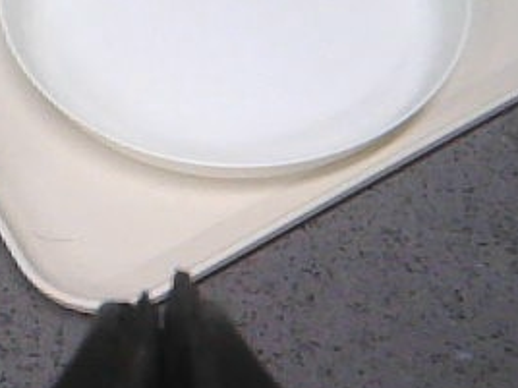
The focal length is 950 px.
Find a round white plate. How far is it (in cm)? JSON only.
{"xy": [230, 2], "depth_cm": 38.7}
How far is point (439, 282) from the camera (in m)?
0.317
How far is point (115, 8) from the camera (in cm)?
38.5
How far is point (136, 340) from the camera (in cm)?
10.7
